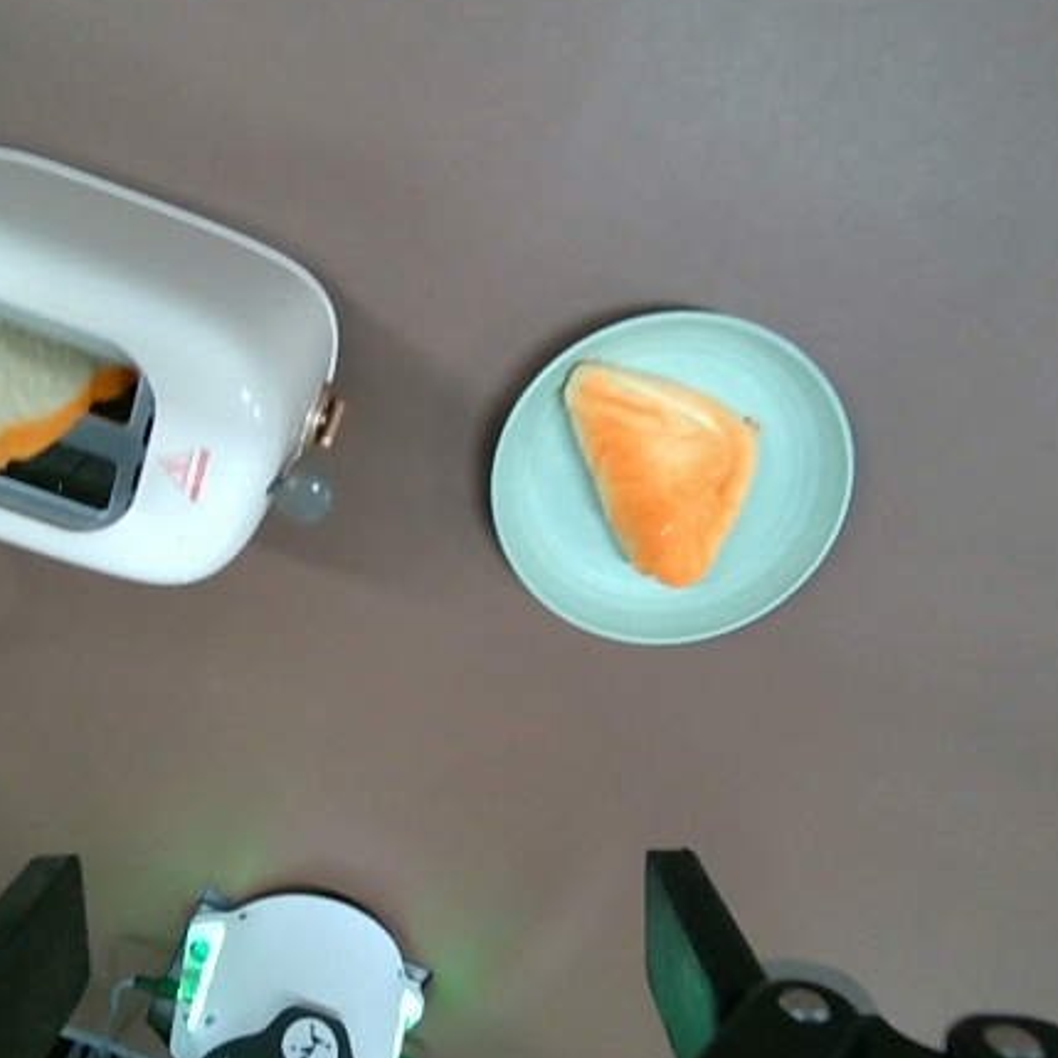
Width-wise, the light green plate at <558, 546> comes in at 20 centimeters.
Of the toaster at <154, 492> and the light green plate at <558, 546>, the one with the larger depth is the light green plate.
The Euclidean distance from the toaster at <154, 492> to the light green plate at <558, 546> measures 26 centimeters.
